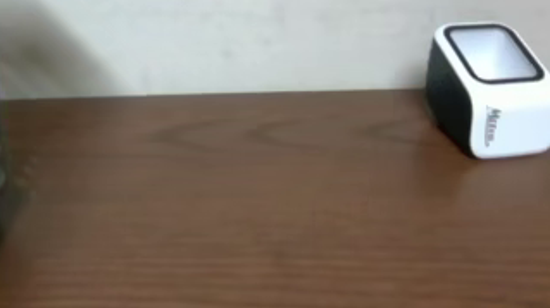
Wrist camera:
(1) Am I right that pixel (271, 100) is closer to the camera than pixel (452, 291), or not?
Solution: no
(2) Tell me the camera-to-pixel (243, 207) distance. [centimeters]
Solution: 43.3 cm
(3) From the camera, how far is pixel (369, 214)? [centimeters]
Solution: 42.5 cm
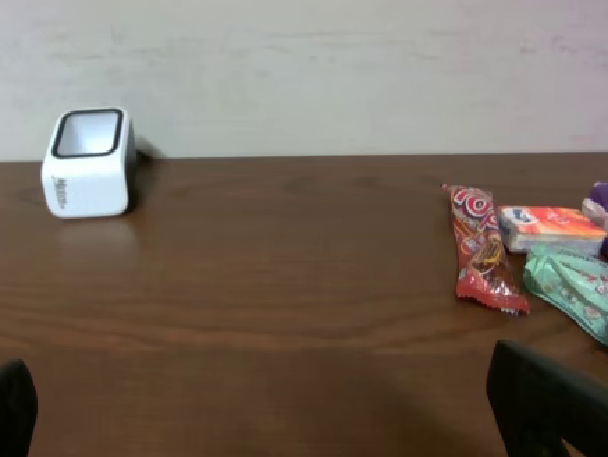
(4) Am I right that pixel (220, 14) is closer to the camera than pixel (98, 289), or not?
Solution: no
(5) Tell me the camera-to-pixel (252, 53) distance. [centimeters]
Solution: 54.2 cm
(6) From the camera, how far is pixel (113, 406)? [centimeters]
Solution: 27.3 cm
